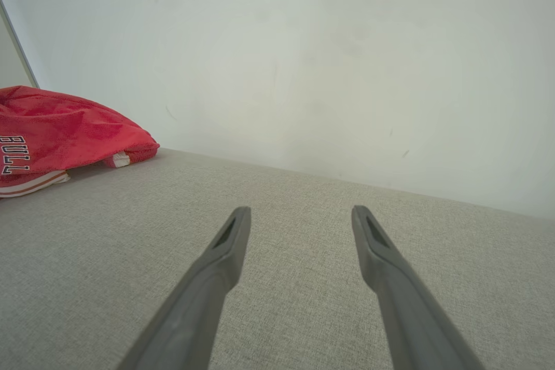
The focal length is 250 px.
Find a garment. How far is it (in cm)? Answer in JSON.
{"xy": [45, 130], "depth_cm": 30.5}
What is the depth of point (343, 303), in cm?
17.5
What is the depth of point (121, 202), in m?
0.280
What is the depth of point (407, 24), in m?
0.355
